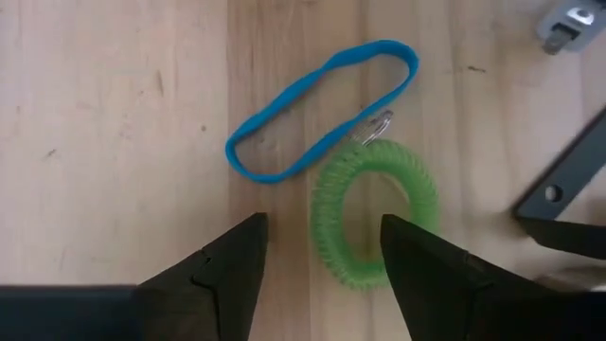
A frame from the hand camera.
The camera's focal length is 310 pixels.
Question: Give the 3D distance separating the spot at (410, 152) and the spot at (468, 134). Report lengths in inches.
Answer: 1.1 in

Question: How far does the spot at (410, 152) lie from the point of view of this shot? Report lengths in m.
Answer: 0.110 m

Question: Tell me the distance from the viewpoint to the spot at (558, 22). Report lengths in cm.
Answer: 11.6 cm

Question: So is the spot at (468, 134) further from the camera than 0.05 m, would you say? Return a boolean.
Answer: True

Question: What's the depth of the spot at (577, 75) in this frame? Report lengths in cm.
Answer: 12.5 cm

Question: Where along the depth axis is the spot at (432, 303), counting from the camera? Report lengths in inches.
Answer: 2.9 in

